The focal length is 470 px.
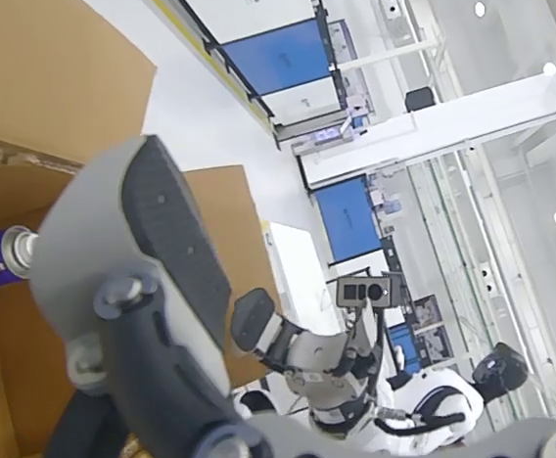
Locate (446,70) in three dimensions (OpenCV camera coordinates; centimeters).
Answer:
(262.2, -249.1, 687.9)

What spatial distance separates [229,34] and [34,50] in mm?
3796

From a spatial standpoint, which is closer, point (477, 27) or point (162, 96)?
point (162, 96)

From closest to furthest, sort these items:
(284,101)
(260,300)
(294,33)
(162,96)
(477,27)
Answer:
(260,300), (162,96), (294,33), (284,101), (477,27)

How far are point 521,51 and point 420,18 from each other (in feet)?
6.292

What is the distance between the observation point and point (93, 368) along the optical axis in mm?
92

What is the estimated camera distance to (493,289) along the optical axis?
6936 mm

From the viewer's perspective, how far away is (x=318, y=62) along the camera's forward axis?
14.873 feet

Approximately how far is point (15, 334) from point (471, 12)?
25.126 feet

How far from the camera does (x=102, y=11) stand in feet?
8.070

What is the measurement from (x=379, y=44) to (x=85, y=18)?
697.4 cm

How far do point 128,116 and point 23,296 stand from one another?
7.79 inches

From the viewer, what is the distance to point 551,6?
4.848 metres

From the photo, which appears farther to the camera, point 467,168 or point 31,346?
point 467,168

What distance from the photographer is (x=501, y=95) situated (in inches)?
206.93

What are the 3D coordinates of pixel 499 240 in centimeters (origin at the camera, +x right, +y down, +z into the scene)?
(340.3, 24.2, 688.5)

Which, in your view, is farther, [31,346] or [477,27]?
[477,27]

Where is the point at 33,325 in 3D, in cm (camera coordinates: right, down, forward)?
(-22.4, 8.7, 51.9)

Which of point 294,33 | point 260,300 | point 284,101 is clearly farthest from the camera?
point 284,101

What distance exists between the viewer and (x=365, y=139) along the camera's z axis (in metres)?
6.129

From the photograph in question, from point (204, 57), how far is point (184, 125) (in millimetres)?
1086

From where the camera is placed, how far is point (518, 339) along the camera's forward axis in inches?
263.82

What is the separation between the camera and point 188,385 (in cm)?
8.1
